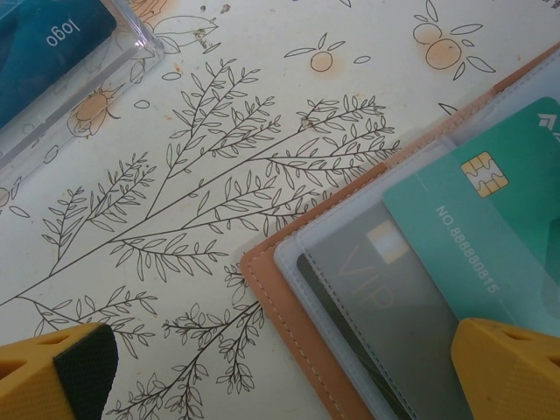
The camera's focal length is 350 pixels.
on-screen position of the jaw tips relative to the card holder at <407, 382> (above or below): above
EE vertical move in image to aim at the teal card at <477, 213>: up
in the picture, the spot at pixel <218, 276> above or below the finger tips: above
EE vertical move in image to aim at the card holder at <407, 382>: down
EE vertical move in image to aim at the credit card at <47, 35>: up
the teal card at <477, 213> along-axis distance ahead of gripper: 1.9 cm
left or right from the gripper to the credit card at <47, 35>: left
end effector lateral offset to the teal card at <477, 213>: right 5.6 cm
